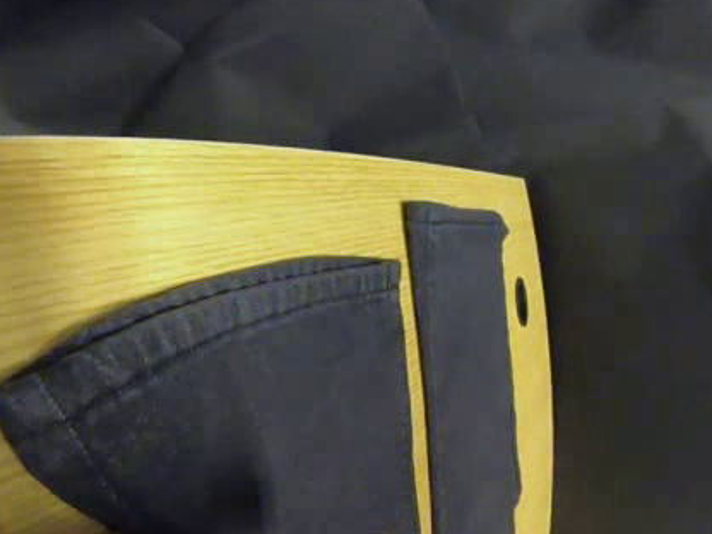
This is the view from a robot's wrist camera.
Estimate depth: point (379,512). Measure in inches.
10in or so.
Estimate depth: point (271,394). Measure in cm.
It's roughly 19cm from the lens.
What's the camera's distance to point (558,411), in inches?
About 29in from the camera.
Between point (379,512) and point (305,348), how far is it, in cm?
11cm
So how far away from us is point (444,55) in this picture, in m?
About 0.71m.
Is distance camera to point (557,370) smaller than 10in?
No.
